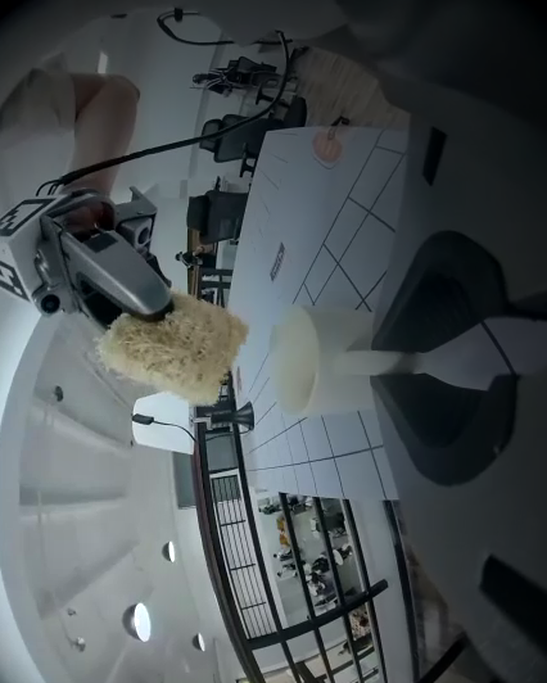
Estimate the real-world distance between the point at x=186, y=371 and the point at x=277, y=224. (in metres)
0.44 metres
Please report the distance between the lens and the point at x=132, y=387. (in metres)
4.70 metres
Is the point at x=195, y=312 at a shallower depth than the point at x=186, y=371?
no
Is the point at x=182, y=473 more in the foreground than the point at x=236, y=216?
no
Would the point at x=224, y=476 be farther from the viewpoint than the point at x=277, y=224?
yes
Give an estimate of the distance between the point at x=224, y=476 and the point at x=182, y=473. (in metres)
1.31 metres
